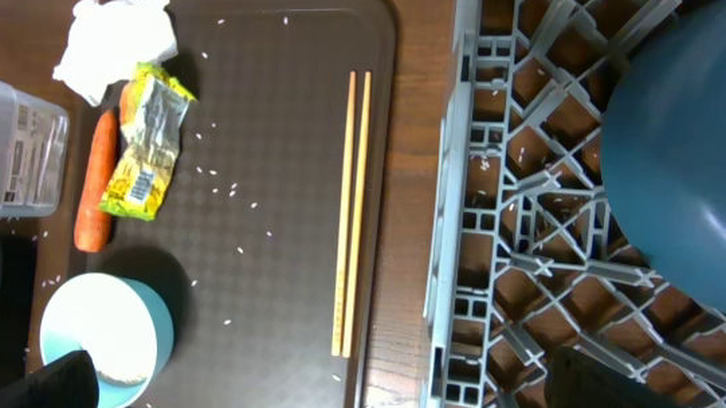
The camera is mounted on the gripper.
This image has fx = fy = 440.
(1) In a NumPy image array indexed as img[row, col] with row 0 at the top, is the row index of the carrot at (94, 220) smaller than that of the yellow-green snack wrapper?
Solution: no
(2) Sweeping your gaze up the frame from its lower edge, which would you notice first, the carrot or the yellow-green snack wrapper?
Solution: the carrot
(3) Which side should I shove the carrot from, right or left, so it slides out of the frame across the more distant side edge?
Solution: left
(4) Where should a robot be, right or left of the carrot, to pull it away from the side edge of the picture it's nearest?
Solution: right
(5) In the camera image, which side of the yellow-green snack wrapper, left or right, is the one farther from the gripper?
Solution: left
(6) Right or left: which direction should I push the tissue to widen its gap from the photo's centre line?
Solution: left
